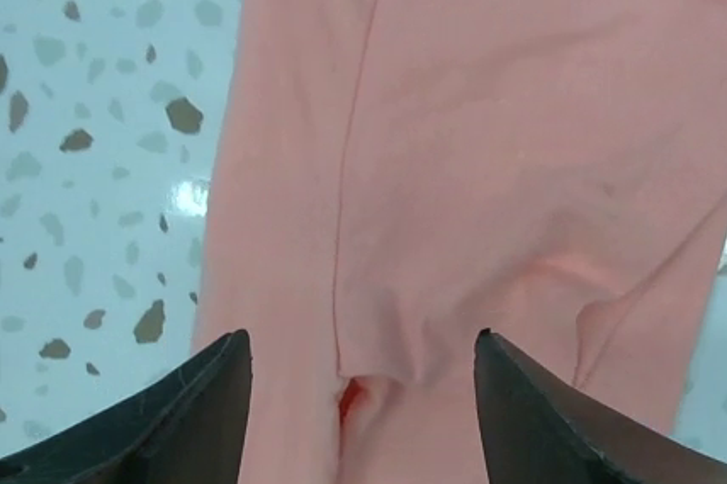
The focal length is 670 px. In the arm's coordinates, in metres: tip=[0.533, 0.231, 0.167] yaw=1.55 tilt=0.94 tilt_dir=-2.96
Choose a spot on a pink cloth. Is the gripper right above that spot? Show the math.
Pink cloth: pixel (517, 70)
Going straight down, the gripper lands at: (453, 322)
Offset right in the image ≈ 0.028 m
Offset up in the image ≈ 0.106 m
Image right, in the arm's axes = (cos(yaw), sin(yaw)) = (cos(1.55), sin(1.55)) = (0.021, 1.000)
Image up, in the arm's axes = (-sin(yaw), cos(yaw)) = (-1.000, 0.021)
Move = offset right × image right + offset up × image up = 0.028 × (0.021, 1.000) + 0.106 × (-1.000, 0.021) = (-0.105, 0.030) m
New position = tip + move = (0.533, 0.231) + (-0.105, 0.030) = (0.428, 0.261) m
Length of the move = √((-0.105)² + 0.030²) = 0.109 m
Lined up (within 0.02 m)? 0.109 ≥ 0.02, so no
